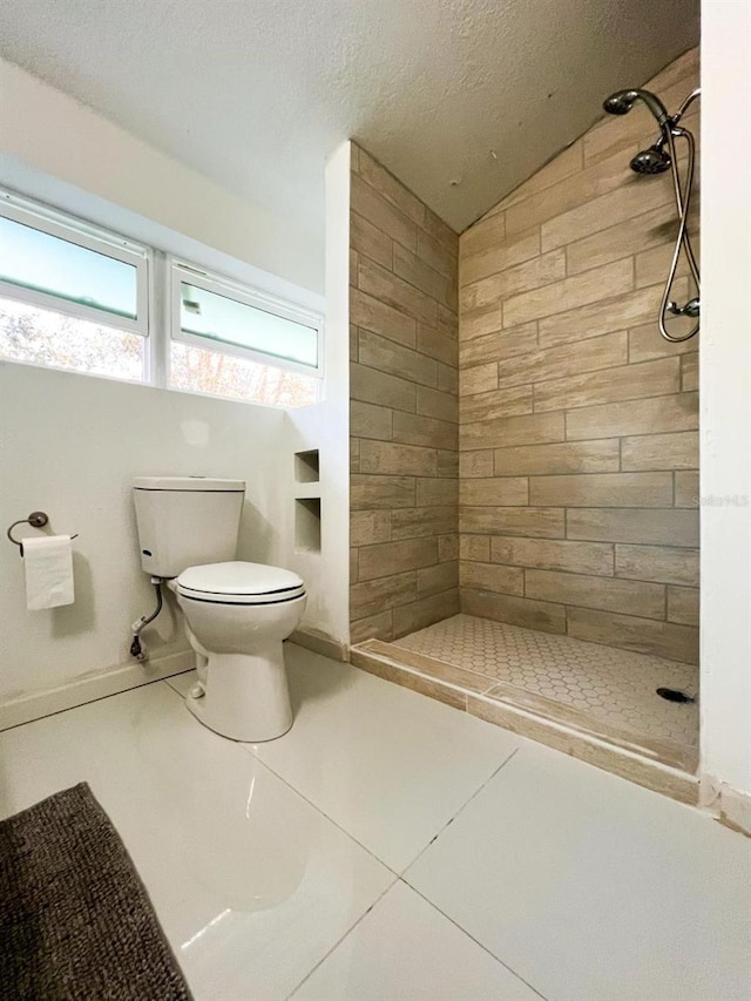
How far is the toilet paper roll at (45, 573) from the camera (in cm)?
122.4
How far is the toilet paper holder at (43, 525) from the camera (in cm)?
127.5
